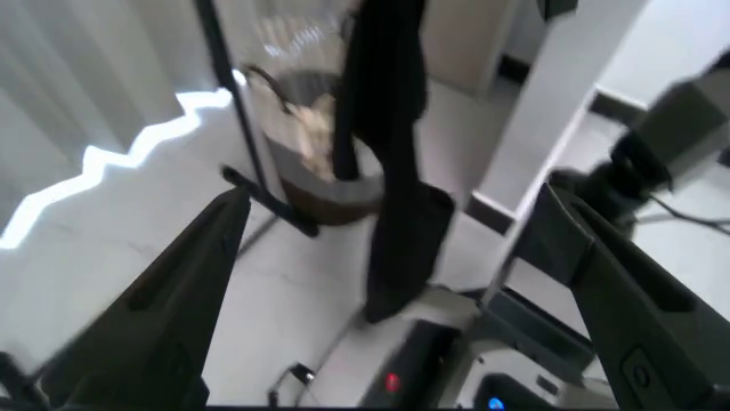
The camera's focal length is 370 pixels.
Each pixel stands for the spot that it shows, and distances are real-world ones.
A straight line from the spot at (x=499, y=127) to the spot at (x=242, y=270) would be 110 cm long.
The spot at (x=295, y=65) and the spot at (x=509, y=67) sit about 101 cm from each other.
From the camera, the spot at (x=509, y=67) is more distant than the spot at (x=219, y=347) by 71 cm.
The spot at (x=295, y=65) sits 110 cm from the camera.
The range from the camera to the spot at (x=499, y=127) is 148 cm.
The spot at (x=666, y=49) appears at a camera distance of 129 cm.
